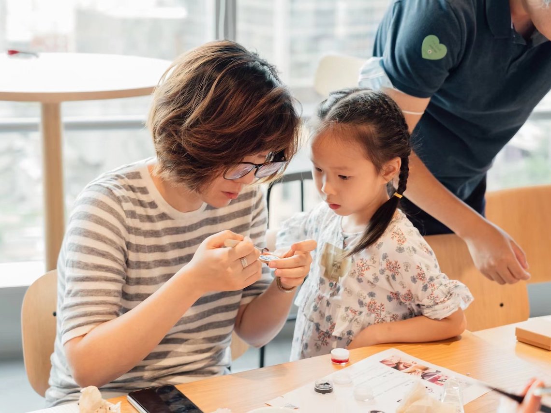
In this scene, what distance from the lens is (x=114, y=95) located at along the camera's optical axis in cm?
185

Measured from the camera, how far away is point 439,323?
1.36 m

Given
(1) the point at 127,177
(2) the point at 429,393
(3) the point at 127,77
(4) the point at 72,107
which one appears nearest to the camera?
(2) the point at 429,393

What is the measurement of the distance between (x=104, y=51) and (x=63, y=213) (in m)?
1.21

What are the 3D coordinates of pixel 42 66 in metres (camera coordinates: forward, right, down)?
(2.11, -0.75, -0.45)

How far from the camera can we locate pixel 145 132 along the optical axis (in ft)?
10.8

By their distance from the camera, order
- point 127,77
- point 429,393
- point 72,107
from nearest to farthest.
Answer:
point 429,393 → point 127,77 → point 72,107

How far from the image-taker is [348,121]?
4.78ft

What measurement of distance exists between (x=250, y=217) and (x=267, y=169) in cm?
27

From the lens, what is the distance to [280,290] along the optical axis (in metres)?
1.39

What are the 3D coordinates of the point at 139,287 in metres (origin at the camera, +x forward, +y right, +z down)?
(1.31, -0.27, 0.16)

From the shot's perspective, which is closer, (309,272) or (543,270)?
(309,272)

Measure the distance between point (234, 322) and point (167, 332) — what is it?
0.26 metres

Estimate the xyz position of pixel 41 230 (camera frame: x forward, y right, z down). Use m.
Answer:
(3.27, -1.17, 0.12)

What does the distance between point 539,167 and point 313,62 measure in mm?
1570

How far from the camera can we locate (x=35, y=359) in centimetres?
146

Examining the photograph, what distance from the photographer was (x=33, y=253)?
327 centimetres

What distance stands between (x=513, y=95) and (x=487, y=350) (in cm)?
75

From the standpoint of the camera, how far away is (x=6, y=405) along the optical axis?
2.55 metres

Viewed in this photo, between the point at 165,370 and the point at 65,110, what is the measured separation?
213cm

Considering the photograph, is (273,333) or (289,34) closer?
(273,333)

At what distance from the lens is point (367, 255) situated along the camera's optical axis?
1482mm
